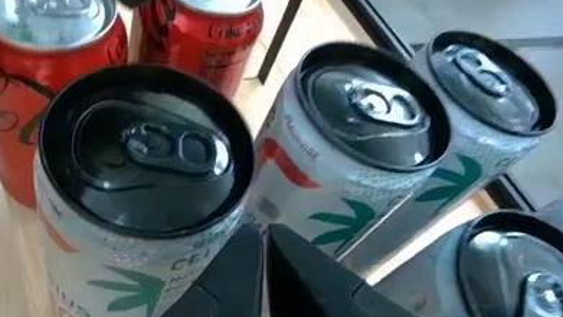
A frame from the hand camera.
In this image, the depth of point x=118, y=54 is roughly 19.0 cm.
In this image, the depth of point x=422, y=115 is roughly 15.9 cm.
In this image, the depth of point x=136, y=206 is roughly 10.5 cm.
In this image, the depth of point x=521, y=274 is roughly 13.4 cm.
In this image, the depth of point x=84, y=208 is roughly 10.0 cm.
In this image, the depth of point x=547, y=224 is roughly 14.6 cm.
